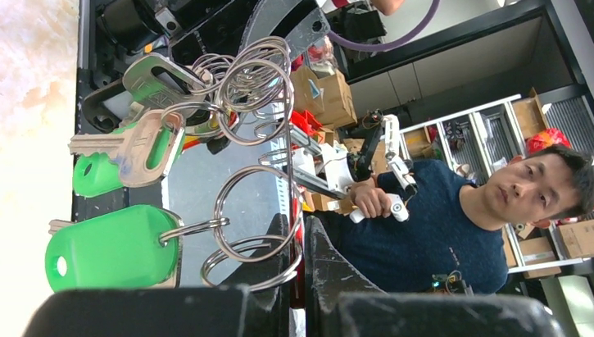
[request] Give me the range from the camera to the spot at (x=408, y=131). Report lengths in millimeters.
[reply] 3630
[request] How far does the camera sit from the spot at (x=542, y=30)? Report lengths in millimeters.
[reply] 3742
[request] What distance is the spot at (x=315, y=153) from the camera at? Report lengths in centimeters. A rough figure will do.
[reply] 106
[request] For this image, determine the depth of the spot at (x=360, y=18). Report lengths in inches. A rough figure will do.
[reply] 218
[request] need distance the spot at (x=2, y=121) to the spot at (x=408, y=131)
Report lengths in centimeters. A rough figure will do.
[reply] 362
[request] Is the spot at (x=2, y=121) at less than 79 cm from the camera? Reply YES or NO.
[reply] YES.
